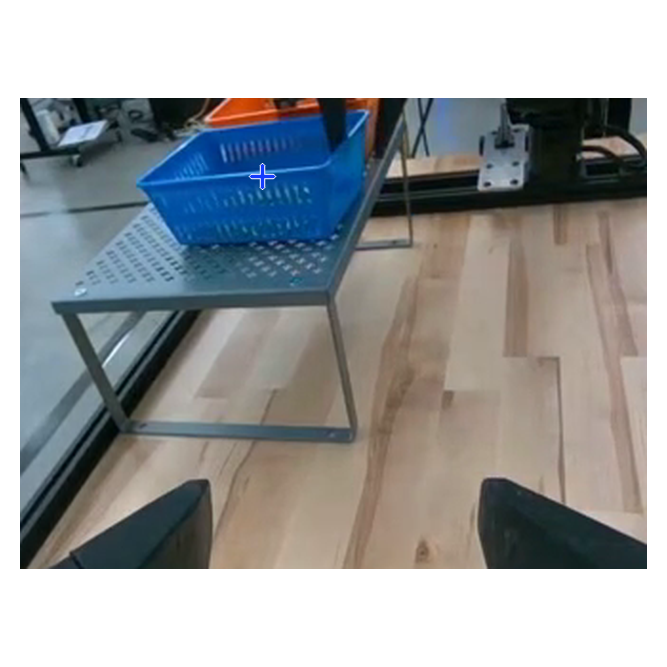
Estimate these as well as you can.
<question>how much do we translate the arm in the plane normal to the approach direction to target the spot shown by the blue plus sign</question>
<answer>Needs 3.3 cm to the left and 5.0 cm up to point at the spot shown by the blue plus sign.</answer>
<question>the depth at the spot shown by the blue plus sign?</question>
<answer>Estimated at 41.9 cm.</answer>
